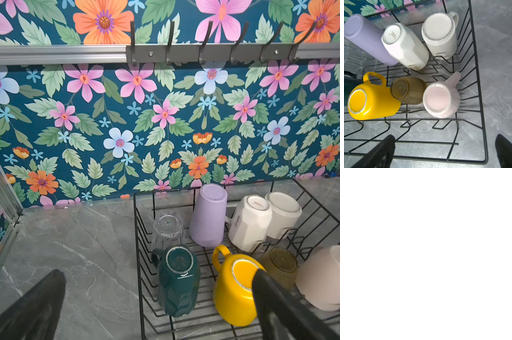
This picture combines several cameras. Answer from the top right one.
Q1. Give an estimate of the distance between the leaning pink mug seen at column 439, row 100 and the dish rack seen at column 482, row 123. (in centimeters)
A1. It's about 8.0 cm.

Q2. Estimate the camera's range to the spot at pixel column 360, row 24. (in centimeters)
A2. Estimated at 24.3 cm.

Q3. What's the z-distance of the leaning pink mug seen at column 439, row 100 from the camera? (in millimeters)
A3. That's 178 mm.

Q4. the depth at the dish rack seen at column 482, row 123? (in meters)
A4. 0.161 m from the camera.

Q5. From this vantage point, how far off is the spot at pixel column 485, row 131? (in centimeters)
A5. The camera is 15.7 cm from the spot at pixel column 485, row 131.

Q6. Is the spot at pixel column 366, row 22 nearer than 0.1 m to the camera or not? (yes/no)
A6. No

